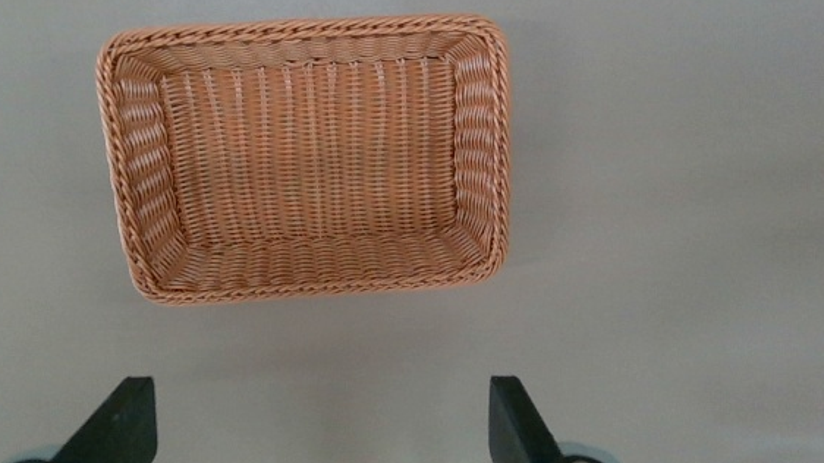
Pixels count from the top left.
Q1. teleop check: sideways distance from claw to the brown basket at (293, 157)? Answer in a sentence.
A1. The left-right offset of the brown basket at (293, 157) with respect to the end effector is 53 millimetres left.

Q2. What's the approach distance from the fingertips to the brown basket at (293, 157)? Answer in a sentence.
A2. The along-axis distance from the fingertips to the brown basket at (293, 157) works out to 387 millimetres.

Q3. In the wrist cam view, is the brown basket at (293, 157) up or down from where the gripper points, and by how much? Answer in a sentence.
A3. The TCP, moving up or down in the tool frame to center on the brown basket at (293, 157), needs to go 45 millimetres up.

